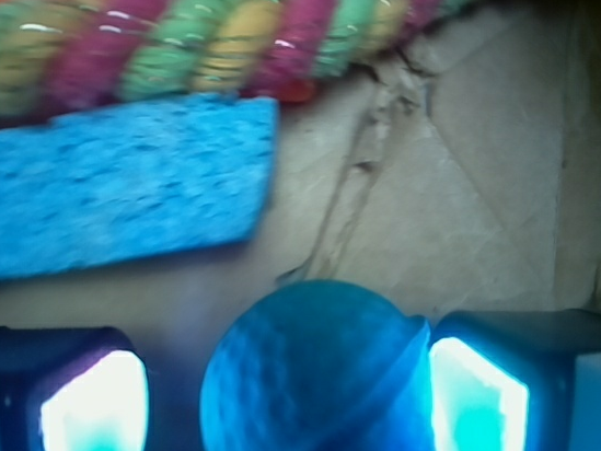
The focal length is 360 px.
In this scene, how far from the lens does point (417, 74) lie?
0.276 ft

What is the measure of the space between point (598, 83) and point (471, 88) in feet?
0.109

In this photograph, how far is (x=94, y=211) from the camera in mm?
58

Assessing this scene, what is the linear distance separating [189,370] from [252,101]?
0.190ft

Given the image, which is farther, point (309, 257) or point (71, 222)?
point (309, 257)

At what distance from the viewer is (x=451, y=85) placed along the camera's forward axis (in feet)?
0.281

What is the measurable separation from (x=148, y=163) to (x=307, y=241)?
3.8 centimetres

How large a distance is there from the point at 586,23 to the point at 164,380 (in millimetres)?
133

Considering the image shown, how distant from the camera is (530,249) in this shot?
0.086 metres

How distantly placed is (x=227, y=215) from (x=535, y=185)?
7.3cm

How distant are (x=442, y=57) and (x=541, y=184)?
0.038 meters

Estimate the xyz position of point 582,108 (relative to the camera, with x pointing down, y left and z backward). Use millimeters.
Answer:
(-28, -69, -87)

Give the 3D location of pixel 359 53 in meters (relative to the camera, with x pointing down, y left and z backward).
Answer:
(-0.033, -0.011, -0.069)

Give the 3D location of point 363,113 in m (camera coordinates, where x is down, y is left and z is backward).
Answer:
(-0.026, -0.015, -0.084)

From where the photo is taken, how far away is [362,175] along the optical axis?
0.079 m

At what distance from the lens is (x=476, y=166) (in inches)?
3.39

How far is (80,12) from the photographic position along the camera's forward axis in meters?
0.048

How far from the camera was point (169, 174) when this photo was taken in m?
0.059

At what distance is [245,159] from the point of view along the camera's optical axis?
0.202ft

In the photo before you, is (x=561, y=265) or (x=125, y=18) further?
(x=561, y=265)

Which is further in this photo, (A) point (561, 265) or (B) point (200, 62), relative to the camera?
(A) point (561, 265)
